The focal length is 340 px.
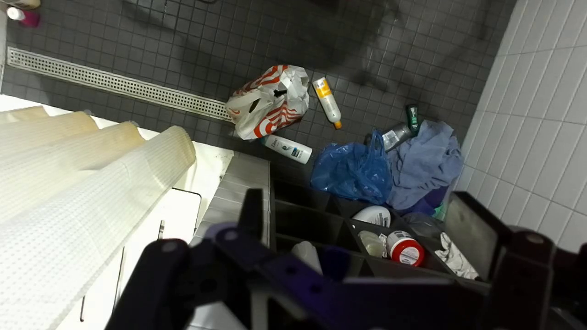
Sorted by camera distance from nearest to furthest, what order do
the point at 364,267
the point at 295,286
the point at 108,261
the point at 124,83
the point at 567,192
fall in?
1. the point at 295,286
2. the point at 108,261
3. the point at 364,267
4. the point at 567,192
5. the point at 124,83

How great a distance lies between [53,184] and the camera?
78.0cm

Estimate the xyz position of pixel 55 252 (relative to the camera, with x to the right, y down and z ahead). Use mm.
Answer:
(-339, 124, 478)

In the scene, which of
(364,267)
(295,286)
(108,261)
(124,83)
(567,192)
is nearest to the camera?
(295,286)

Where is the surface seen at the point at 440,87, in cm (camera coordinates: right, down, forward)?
(61.9, -33.1, 142.6)

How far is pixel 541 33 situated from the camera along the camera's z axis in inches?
47.88

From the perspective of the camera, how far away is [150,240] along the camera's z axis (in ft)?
3.162

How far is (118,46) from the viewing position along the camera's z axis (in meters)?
1.307

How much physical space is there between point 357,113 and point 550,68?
0.668 metres

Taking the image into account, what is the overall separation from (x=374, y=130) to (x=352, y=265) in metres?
0.708

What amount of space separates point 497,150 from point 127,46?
4.802ft

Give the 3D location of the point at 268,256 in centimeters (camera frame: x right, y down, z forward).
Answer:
(-0.7, 2.6, 9.6)

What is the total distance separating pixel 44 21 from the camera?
1.273 meters

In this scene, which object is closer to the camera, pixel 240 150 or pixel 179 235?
pixel 179 235

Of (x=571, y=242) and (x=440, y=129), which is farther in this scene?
(x=440, y=129)

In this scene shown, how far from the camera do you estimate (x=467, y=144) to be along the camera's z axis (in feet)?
4.691

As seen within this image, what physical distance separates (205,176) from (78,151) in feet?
1.794

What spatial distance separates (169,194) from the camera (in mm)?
936

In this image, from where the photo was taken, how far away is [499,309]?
0.244 ft

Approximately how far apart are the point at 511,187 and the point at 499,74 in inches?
19.94

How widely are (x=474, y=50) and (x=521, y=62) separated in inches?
7.62

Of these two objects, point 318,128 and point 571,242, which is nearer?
point 571,242

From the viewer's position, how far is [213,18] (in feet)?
4.289
